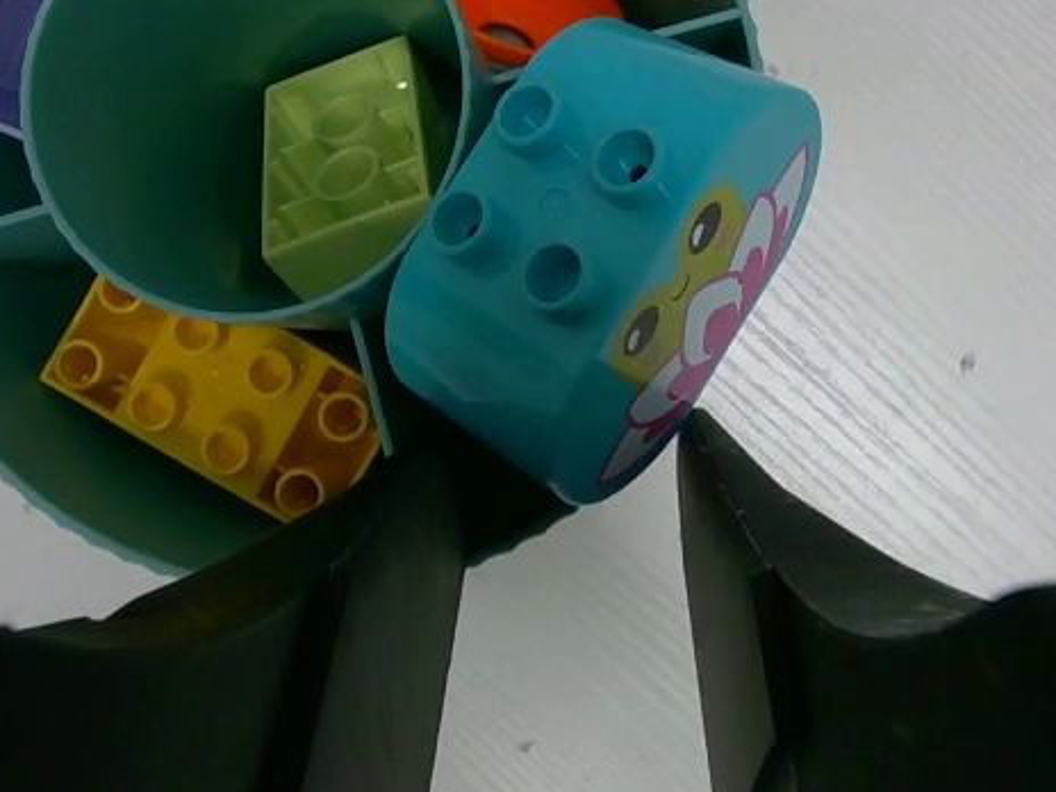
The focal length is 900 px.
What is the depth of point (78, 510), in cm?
14.5
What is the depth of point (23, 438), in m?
0.152
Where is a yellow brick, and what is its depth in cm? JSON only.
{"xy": [217, 399], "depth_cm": 16.1}
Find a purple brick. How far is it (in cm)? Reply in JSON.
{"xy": [7, 37], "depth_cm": 15.7}
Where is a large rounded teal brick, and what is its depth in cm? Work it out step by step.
Location: (601, 251)
Opposite edges: (482, 439), (716, 57)
Apparent size = sqrt((716 - 482)^2 + (439 - 57)^2) = 448 px
True size ≈ 5.7 cm
Distance from the camera = focal length * true size / apparent size = 900 * 5.7 / 448 = 11.5 cm
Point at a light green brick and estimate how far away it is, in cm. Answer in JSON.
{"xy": [347, 162], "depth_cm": 15.3}
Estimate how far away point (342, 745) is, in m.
0.075
